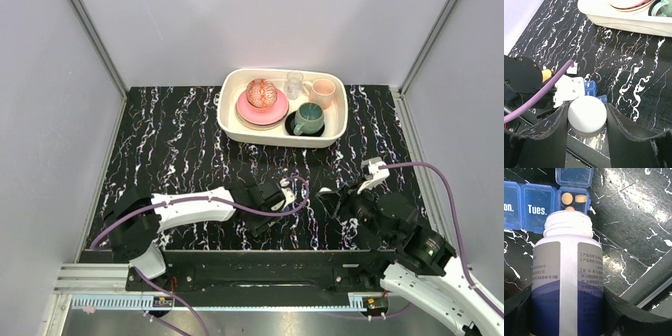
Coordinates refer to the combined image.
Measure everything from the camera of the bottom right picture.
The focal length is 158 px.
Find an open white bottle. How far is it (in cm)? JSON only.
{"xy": [566, 282], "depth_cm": 9.0}
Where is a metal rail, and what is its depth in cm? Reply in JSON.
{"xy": [658, 275], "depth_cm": 19.5}
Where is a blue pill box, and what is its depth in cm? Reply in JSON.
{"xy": [526, 207], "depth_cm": 13.3}
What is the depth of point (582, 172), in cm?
11.5
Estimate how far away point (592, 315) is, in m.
0.069
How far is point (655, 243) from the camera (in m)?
0.159
